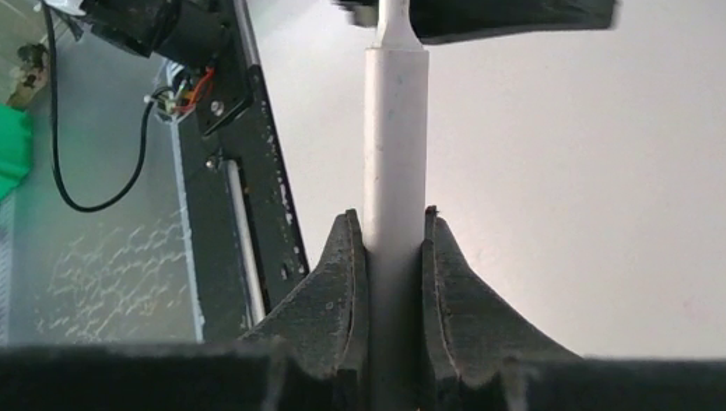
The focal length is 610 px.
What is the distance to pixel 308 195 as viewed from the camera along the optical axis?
0.498 metres

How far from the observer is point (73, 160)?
30.51 inches

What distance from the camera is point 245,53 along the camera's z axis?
0.597 meters

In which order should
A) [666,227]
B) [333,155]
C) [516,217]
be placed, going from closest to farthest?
[666,227]
[516,217]
[333,155]

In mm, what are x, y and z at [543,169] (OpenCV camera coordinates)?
(113, -22, 369)

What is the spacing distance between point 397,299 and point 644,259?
25.2 centimetres

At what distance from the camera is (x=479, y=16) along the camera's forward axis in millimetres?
216

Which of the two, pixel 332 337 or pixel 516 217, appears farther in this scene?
pixel 516 217

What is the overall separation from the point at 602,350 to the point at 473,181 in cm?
13.4

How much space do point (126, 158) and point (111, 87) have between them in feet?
0.428

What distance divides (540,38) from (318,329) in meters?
0.358

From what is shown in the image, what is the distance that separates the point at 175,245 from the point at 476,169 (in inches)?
12.67

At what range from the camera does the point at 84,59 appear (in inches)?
32.95

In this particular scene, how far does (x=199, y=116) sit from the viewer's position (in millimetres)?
616

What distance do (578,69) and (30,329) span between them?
2.204ft

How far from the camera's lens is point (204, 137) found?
606 millimetres

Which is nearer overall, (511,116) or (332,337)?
(332,337)

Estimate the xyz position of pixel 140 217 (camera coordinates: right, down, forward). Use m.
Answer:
(-0.229, 0.011, 0.644)

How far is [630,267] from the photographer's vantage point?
323 millimetres

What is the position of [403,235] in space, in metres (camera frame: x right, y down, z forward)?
(0.008, 0.005, 0.114)

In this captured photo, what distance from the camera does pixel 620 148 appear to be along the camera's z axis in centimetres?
34.1

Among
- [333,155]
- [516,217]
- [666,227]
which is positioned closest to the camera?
[666,227]
